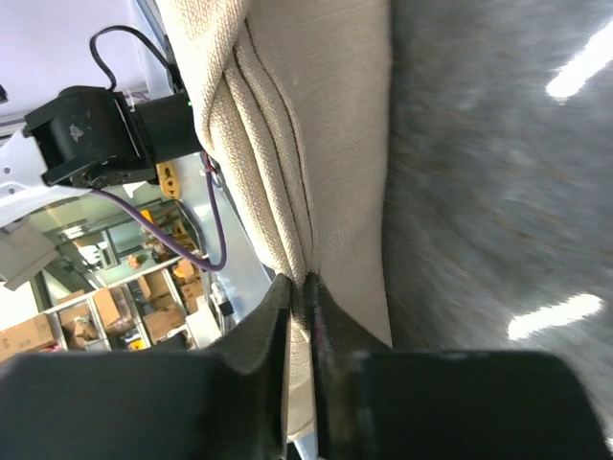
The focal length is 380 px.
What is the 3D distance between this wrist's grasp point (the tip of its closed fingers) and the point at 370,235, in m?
0.042

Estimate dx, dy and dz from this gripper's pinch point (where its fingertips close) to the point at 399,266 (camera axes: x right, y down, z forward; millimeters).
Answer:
(50, -3, 41)

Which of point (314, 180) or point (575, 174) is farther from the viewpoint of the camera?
point (314, 180)

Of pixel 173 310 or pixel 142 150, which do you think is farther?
pixel 173 310

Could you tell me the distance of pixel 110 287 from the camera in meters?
3.628

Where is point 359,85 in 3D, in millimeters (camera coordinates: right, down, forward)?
(19, -51, 131)

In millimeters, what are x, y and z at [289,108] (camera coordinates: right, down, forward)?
(-5, -38, 118)

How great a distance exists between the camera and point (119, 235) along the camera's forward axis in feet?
14.977

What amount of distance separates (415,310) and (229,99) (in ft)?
0.456

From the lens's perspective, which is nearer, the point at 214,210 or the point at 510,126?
the point at 510,126

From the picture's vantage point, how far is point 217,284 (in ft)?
2.628

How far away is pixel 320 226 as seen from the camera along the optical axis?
144 mm

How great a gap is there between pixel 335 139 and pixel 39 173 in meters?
0.308

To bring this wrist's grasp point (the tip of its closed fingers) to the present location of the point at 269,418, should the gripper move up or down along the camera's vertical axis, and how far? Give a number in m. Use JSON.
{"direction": "down", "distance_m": 0.017}

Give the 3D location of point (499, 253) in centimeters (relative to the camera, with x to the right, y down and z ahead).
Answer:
(6.9, 0.8, 13.1)

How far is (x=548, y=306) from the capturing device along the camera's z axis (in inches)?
4.79

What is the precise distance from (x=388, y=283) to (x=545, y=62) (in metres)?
0.132

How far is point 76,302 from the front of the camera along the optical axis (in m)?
3.578

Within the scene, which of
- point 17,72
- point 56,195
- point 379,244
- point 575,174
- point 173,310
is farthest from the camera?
point 173,310

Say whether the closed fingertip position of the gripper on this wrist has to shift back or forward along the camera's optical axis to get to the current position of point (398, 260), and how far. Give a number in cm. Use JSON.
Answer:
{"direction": "forward", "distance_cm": 4.0}

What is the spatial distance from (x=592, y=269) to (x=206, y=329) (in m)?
0.977

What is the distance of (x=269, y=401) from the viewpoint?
75 mm

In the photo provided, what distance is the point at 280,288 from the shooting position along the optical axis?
0.419 ft

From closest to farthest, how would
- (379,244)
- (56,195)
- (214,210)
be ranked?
(379,244) < (56,195) < (214,210)

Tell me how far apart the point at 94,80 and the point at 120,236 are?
435.0cm

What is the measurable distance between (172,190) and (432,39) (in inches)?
29.01

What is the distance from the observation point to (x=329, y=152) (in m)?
0.134
